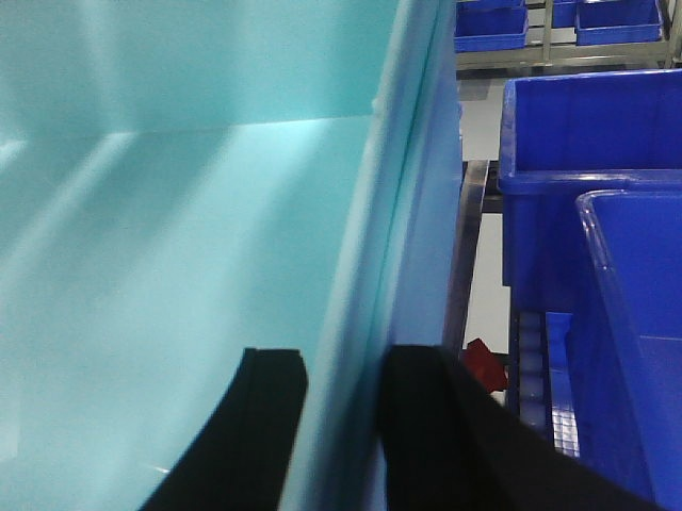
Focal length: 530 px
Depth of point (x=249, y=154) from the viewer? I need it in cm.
25 centimetres or so.
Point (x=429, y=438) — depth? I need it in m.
Point (x=429, y=438) sits about 0.09 metres away.
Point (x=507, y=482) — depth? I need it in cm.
The camera is 7 centimetres from point (x=507, y=482).
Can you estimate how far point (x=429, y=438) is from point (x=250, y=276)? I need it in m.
roughly 0.17 metres
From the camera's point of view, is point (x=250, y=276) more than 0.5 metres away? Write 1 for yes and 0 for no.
0
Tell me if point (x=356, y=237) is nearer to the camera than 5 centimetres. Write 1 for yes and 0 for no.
0
